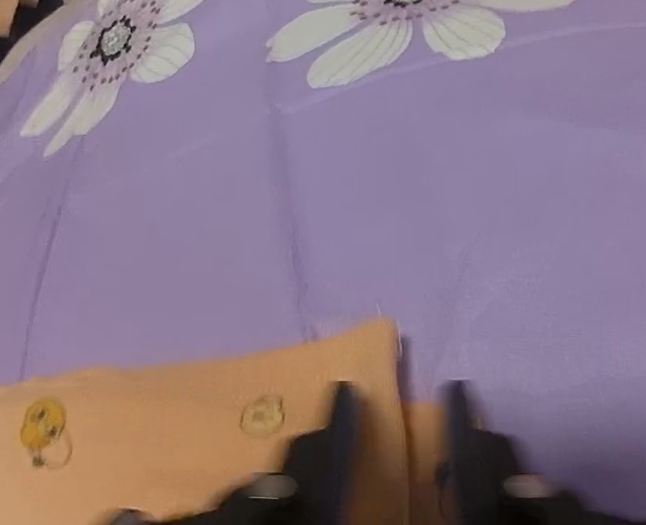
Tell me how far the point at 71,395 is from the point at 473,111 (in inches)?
8.29

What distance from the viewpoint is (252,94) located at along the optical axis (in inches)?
11.69

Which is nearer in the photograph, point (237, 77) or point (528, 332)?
point (528, 332)

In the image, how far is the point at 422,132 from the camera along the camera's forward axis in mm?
213

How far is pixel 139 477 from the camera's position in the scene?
0.133 m

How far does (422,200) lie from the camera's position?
0.186 m

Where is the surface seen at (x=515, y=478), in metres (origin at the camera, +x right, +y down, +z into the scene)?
(0.035, 0.041, 0.080)

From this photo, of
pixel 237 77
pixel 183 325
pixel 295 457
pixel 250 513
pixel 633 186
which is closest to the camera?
pixel 250 513

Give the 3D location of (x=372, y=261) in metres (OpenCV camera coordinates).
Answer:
(0.018, 0.000, 0.174)

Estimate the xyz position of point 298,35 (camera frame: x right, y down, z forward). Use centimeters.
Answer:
(-2.3, -16.9, 33.5)

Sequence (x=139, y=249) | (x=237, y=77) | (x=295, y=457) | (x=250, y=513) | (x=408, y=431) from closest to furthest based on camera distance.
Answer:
(x=250, y=513) → (x=295, y=457) → (x=408, y=431) → (x=139, y=249) → (x=237, y=77)

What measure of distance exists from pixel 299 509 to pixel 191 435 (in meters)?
0.069

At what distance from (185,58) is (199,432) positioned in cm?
33.5

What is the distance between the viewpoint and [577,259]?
0.144 m

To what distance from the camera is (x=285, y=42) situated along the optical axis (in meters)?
0.334

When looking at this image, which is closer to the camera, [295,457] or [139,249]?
[295,457]

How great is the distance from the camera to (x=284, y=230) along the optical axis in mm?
201

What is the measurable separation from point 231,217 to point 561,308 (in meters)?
0.146

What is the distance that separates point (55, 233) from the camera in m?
0.280

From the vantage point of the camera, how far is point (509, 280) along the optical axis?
149mm

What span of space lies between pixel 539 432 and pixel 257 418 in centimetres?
8.0

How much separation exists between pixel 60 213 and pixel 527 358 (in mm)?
297

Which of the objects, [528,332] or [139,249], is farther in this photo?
[139,249]
